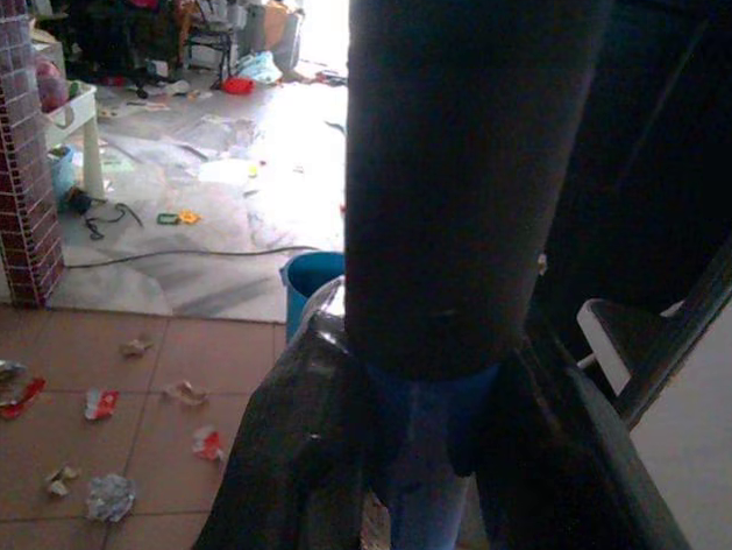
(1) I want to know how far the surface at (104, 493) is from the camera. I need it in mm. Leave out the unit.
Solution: 856
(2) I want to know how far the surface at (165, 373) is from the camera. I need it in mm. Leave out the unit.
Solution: 1107
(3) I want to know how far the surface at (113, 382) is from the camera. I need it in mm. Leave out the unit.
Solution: 1055
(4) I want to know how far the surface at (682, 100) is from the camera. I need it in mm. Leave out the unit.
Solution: 929
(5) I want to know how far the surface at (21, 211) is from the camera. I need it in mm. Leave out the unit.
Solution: 1057
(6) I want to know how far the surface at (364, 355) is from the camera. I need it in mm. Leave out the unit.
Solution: 67
